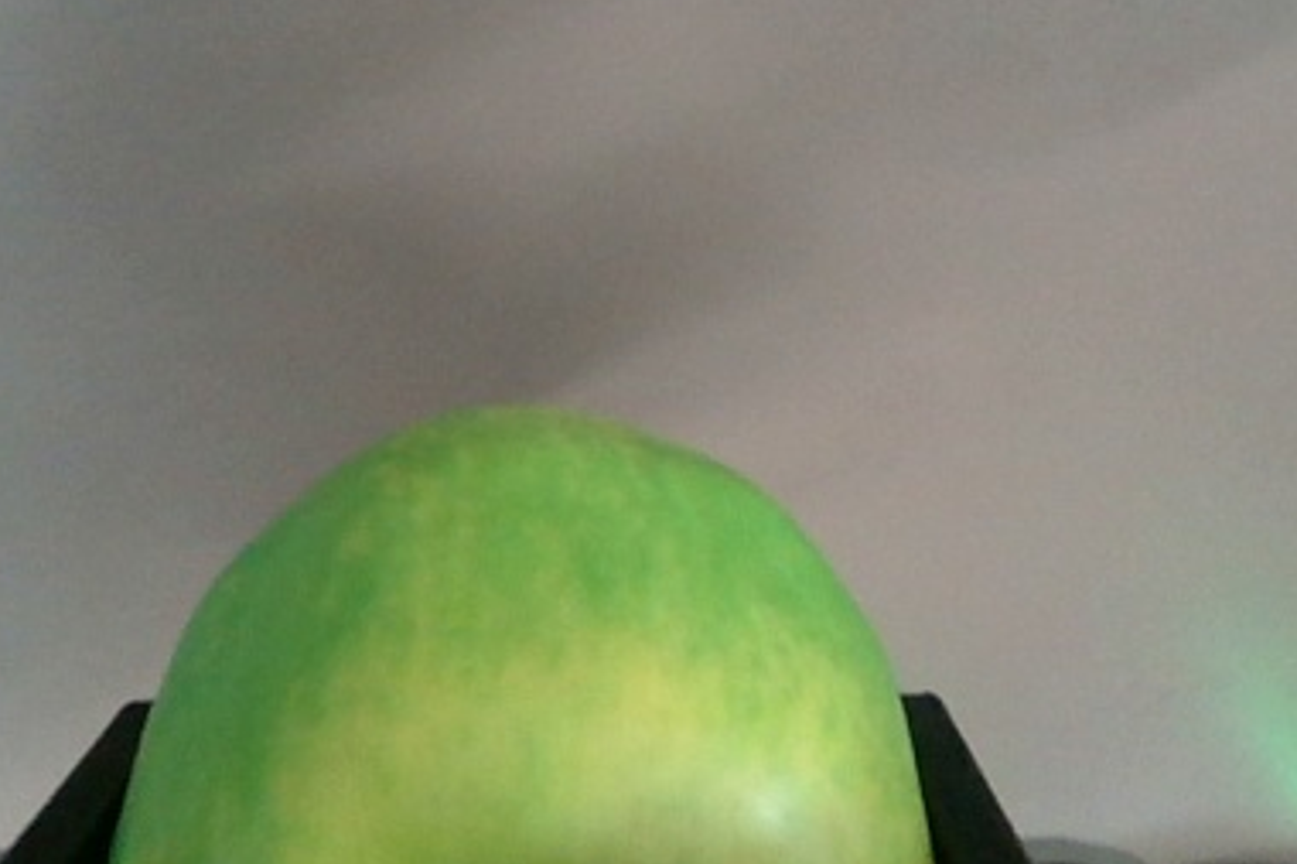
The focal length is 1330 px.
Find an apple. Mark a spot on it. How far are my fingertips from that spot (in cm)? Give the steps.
Where the fingertips would meet: pixel (535, 732), depth ≈ 16.4 cm
Apple: pixel (527, 766), depth ≈ 10.1 cm
Ahead = object depth - fingertip depth = 10.1 - 16.4 = -6.3 cm
Right of the fingertips ≈ 0.4 cm
Down from the fingertips ≈ -2.0 cm
Distance = sqrt(ahead^2 + right^2 + down^2) = sqrt((-6.3)^2 + 0.4^2 + (-2.0)^2) = 6.6 cm
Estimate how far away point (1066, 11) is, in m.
0.241
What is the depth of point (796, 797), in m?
0.106
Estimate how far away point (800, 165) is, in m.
0.256
